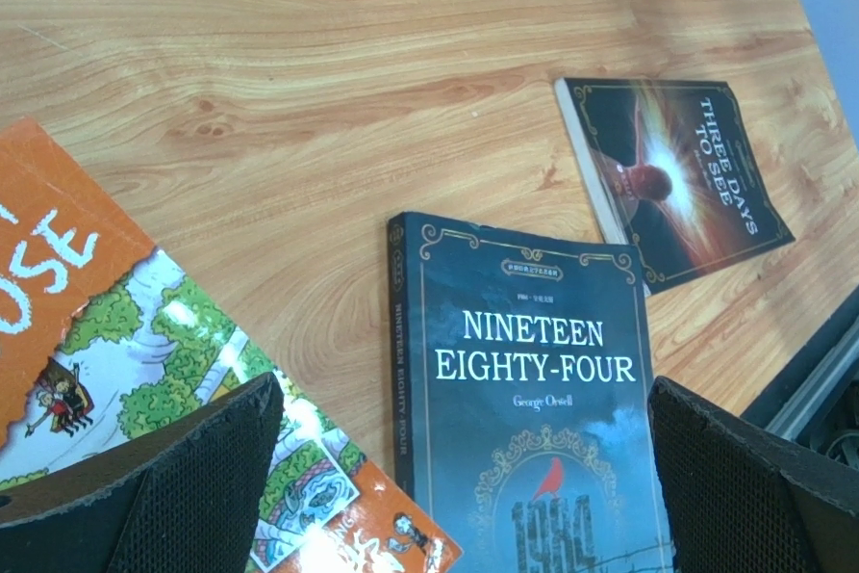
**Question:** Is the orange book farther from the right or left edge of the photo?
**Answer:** right

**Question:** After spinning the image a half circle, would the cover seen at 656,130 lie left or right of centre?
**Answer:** left

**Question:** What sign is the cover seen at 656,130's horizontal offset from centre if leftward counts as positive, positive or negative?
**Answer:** negative

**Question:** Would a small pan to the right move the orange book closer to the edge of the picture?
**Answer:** yes

